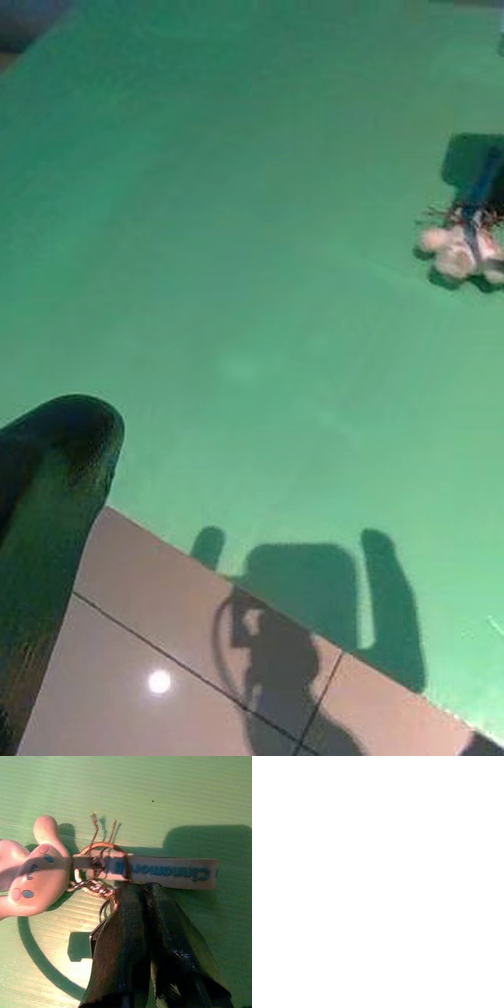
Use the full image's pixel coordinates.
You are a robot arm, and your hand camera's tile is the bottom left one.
Input: Point column 100, row 924 or the keys @ column 94, row 873: which one is farther away from the camera?
Options: the keys @ column 94, row 873 | point column 100, row 924
Output: the keys @ column 94, row 873
Input: How far does the pink soft toy charm @ column 21, row 873 lie from the point of view of this shot?
Options: 0.099 m | 0.066 m
Output: 0.099 m
Input: From the camera, how far is point column 136, row 928?
Options: 0.025 m | 0.065 m | 0.041 m
Output: 0.065 m
Input: Not the pixel distance, the real one: how far is the pink soft toy charm @ column 21, row 873 from the keys @ column 94, row 873?
Options: 0.036 m | 0.051 m | 0.074 m
Output: 0.036 m
Input: please estimate depth for point column 207, row 782
Options: 0.184 m | 0.125 m
Output: 0.125 m
Input: Depth of point column 98, row 825 from the viewer?
Options: 0.071 m | 0.225 m | 0.127 m
Output: 0.127 m
Input: Point column 244, row 823 — depth?
Options: 0.118 m | 0.253 m | 1.172 m | 0.545 m
Output: 0.118 m
